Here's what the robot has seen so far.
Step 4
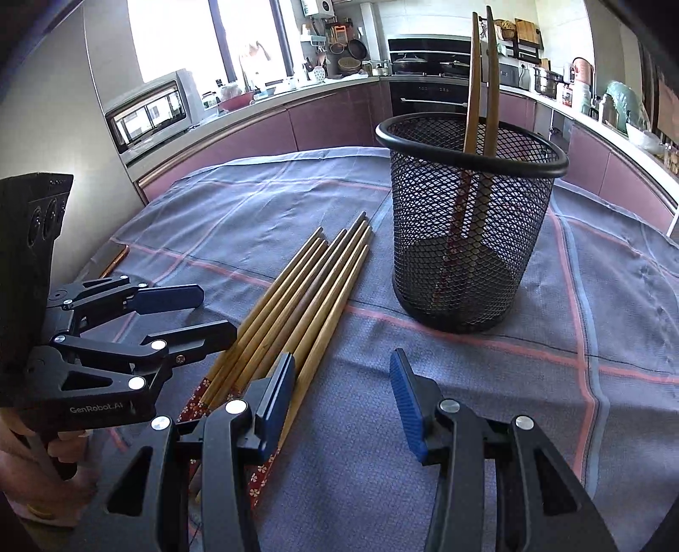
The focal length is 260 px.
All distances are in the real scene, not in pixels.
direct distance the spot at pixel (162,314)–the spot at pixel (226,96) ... 150 cm
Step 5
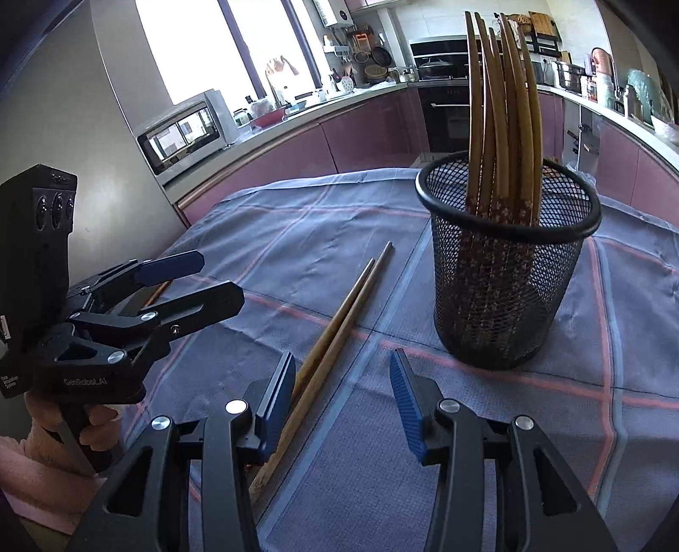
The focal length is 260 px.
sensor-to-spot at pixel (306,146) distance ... 92 cm
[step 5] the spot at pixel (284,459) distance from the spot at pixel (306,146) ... 106 cm
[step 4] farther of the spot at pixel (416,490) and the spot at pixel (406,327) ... the spot at pixel (406,327)
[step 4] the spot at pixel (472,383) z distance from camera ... 11 cm
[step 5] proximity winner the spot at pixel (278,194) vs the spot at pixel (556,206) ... the spot at pixel (556,206)
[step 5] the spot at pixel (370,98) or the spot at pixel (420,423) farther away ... the spot at pixel (370,98)
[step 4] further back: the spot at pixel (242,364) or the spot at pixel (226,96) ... the spot at pixel (226,96)
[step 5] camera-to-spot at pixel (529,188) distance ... 10 cm
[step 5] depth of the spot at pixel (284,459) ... 13 cm
